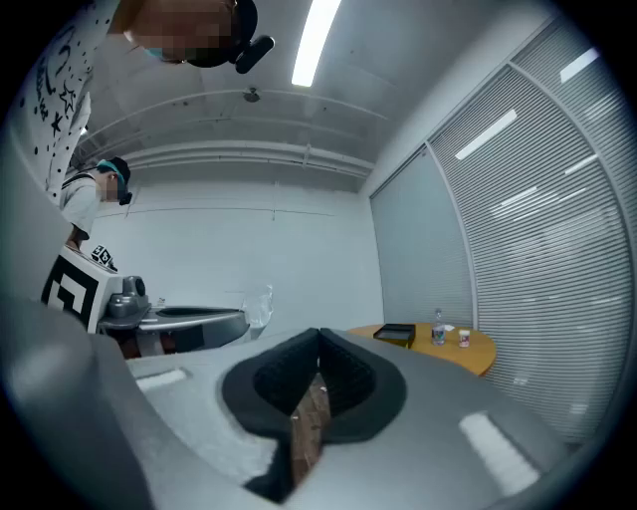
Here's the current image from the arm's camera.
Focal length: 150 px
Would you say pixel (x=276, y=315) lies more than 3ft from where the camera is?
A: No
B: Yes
B
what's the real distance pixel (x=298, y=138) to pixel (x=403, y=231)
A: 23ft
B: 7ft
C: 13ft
B
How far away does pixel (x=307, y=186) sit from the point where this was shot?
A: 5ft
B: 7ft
B
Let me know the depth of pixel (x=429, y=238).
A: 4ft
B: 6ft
A
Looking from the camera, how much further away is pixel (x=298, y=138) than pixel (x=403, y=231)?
2ft
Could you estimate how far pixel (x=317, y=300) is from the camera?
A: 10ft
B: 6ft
B
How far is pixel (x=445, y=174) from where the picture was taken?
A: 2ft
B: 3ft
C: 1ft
B
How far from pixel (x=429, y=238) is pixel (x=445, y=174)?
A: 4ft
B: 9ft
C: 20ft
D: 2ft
D
